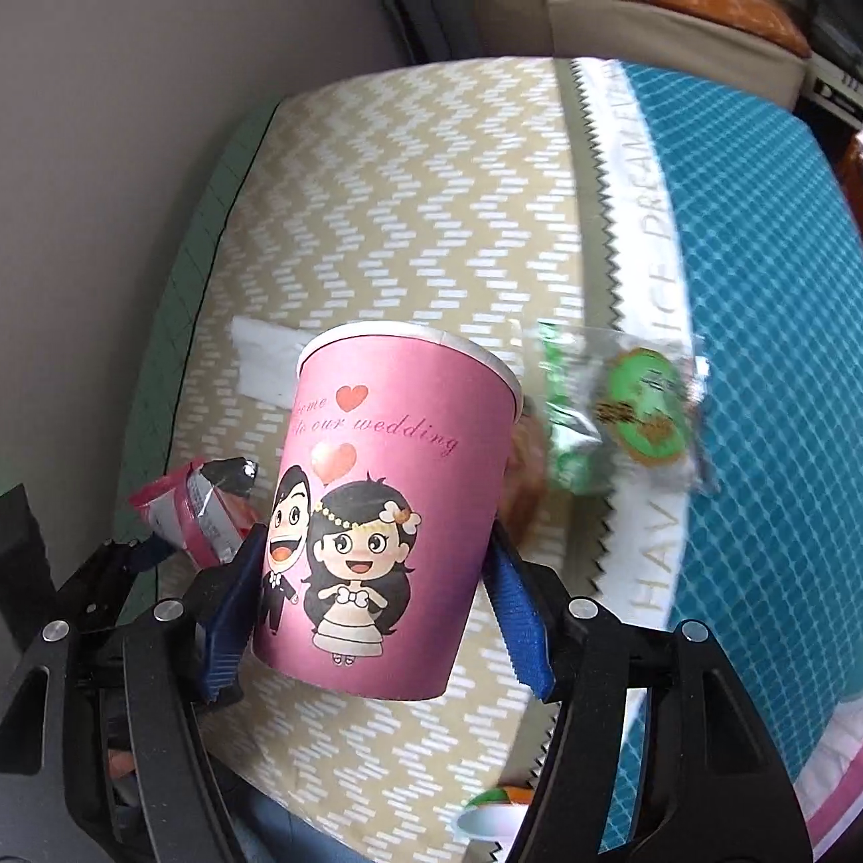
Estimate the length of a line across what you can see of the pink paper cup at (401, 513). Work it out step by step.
Actual size ≈ 5.4 cm
Edges: (278, 485), (489, 533)
Size in pixels = √((489 − 278)² + (533 − 485)²) = 216 px
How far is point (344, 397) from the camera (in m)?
0.10
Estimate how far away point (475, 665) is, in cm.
17.9
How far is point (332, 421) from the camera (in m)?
0.10
